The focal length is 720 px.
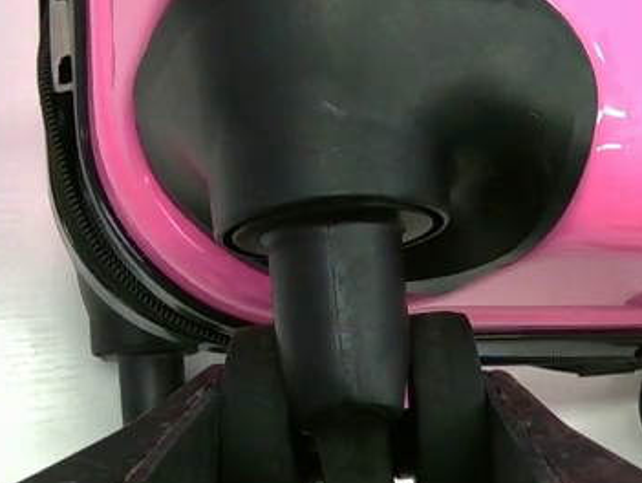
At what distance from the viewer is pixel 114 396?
1.041 feet

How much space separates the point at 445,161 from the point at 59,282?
236mm

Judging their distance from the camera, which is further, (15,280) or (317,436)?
(15,280)

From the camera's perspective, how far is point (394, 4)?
126 mm

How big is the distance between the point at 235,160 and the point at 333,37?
0.025 metres

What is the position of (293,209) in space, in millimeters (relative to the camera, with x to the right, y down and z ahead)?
(-5, -5, 118)

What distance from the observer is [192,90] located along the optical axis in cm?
12.6

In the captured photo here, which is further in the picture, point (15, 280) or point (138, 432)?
point (15, 280)

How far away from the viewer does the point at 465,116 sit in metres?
0.132

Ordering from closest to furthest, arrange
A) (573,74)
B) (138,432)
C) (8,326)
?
(138,432), (573,74), (8,326)

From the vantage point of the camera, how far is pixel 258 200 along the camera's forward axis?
118mm

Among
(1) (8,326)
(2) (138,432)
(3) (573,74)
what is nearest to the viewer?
(2) (138,432)

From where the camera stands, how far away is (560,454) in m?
0.093

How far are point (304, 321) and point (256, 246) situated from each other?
1.6 centimetres

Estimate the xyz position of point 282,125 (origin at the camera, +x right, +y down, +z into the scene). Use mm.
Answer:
(-6, -18, 118)

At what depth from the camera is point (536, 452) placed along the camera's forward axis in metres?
0.095

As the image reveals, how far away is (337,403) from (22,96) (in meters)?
0.274

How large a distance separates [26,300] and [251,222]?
22.8 centimetres

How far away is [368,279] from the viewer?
12.1 centimetres

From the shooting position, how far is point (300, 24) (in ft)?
0.389

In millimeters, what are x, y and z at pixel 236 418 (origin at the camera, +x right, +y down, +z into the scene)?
(-15, 30, 126)

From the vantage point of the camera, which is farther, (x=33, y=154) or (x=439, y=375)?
(x=33, y=154)

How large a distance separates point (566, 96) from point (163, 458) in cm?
9.9
